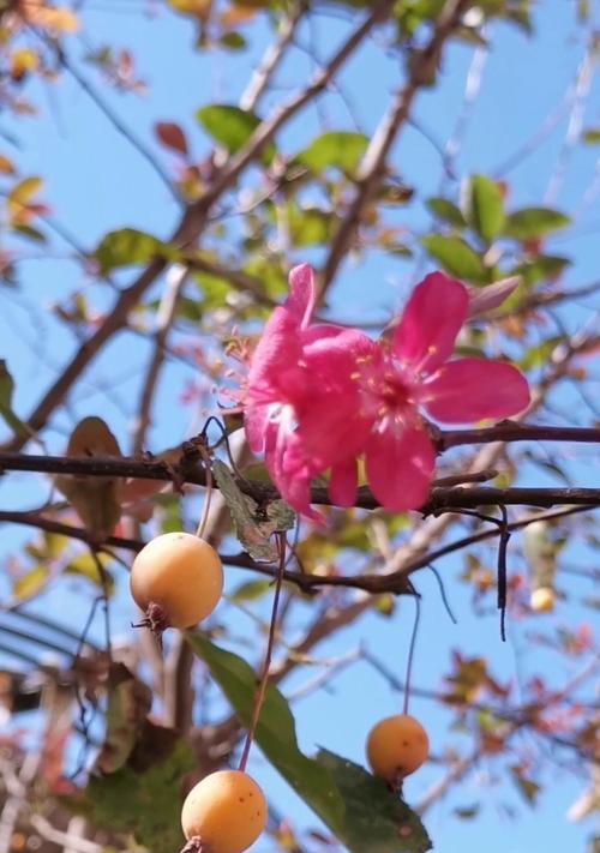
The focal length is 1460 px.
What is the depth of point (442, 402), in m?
0.211
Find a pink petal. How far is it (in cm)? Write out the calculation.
Position in the image: (475, 391)
Edge pixels: (421, 396), (528, 386)
Size in pixels = √((528 − 421)² + (396 − 386)²) = 107 px
Actual size ≈ 1.5 cm
Distance from the camera = focal length × actual size ÷ size in pixels = 1460 × 1.5 ÷ 107 = 20.5 cm
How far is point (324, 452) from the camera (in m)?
0.202
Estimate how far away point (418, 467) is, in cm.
20.0
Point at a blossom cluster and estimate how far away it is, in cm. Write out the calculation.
Position in the image: (367, 396)
Edge pixels: (245, 427), (511, 365)
Size in pixels = √((511 − 245)² + (427 − 365)²) = 273 px
Actual size ≈ 3.9 cm
Distance from the camera = focal length × actual size ÷ size in pixels = 1460 × 3.9 ÷ 273 = 20.9 cm
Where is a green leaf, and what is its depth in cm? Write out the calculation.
Position in the image: (271, 728)
Edge pixels: (199, 635), (341, 822)
Size in pixels = √((341 − 199)² + (822 − 635)²) = 235 px
Actual size ≈ 3.8 cm
Distance from the camera = focal length × actual size ÷ size in pixels = 1460 × 3.8 ÷ 235 = 23.6 cm
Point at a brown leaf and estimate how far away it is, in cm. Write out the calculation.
Position in the image: (93, 487)
Edge pixels: (88, 418), (97, 540)
Size in pixels = √((97 − 88)² + (540 − 418)²) = 122 px
Actual size ≈ 2.2 cm
Distance from the camera = focal length × actual size ÷ size in pixels = 1460 × 2.2 ÷ 122 = 26.3 cm
